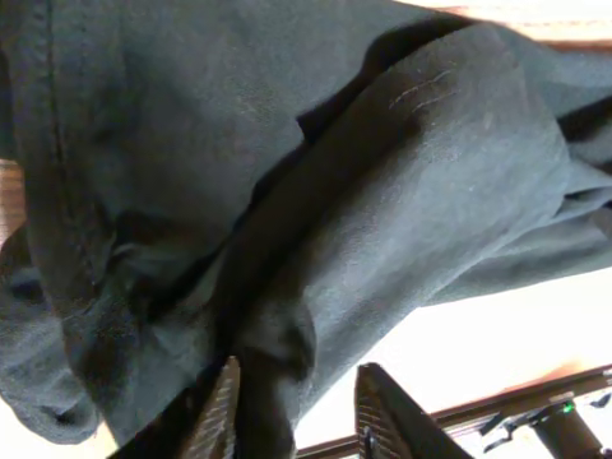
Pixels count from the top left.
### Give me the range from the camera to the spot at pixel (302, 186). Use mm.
133 millimetres

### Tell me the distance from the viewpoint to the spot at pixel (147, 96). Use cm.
11.4 centimetres

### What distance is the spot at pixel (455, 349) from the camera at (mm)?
373 millimetres

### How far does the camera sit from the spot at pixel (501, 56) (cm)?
13.6 centimetres

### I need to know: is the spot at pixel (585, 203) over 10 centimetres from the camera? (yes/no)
yes

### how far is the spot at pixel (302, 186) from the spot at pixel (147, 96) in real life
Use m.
0.053 metres

